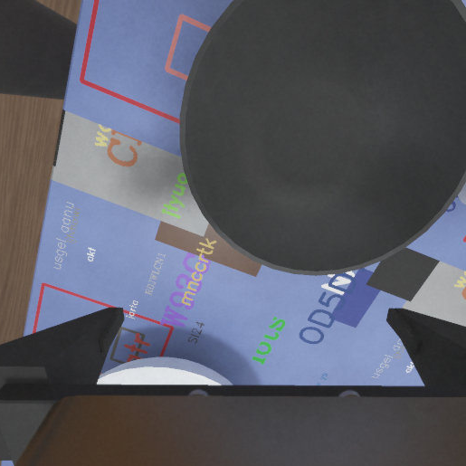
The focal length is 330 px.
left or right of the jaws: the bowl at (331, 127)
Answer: Right.
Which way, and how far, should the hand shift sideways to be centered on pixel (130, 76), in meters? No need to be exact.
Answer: Left 0.07 meters.
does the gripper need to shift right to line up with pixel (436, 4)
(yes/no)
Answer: Yes.
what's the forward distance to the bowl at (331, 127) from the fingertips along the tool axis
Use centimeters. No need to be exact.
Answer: 11 centimeters.
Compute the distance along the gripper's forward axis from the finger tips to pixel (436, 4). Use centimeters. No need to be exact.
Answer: 7 centimeters.
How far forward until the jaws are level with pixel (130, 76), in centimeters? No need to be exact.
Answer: 11 centimeters.
